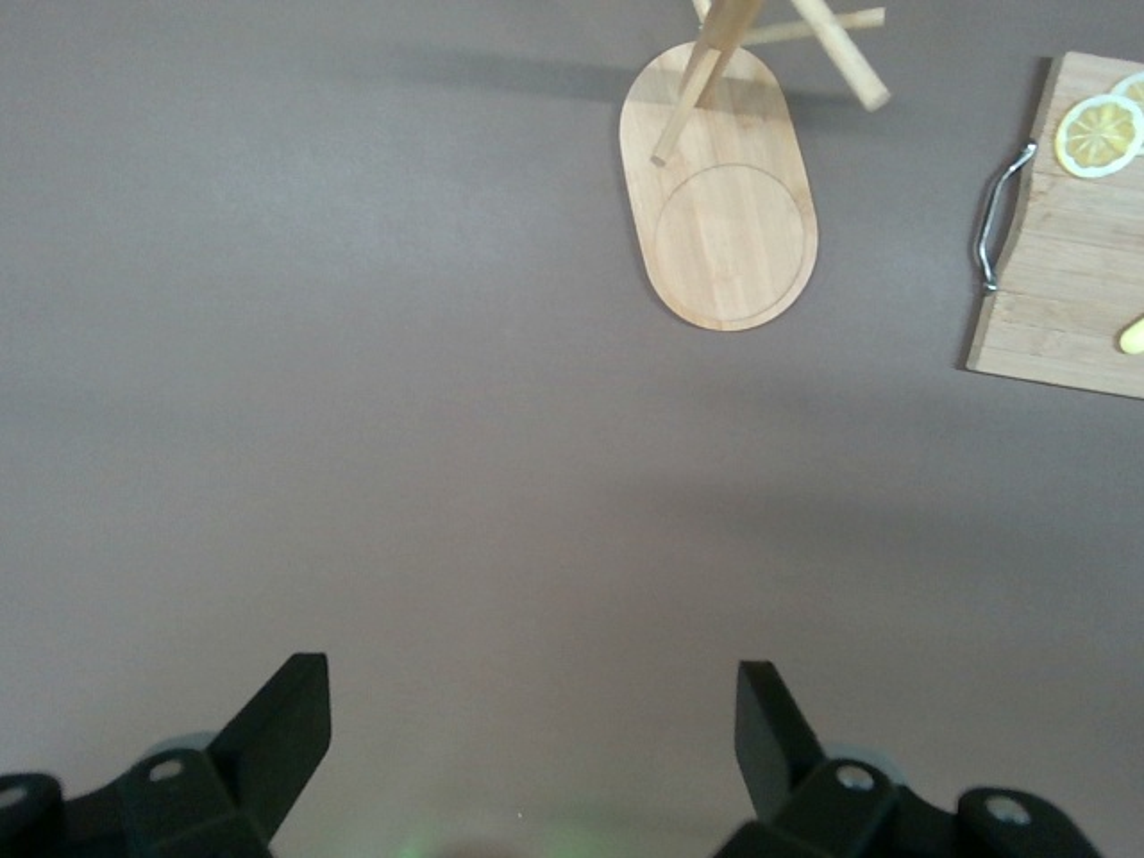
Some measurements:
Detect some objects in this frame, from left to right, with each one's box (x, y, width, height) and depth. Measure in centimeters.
1. wooden cutting board: [620, 45, 199, 286], 54.4 cm
2. wooden cutting board: [967, 54, 177, 345], 53.6 cm
3. lemon slice: [1055, 95, 89, 84], 51.2 cm

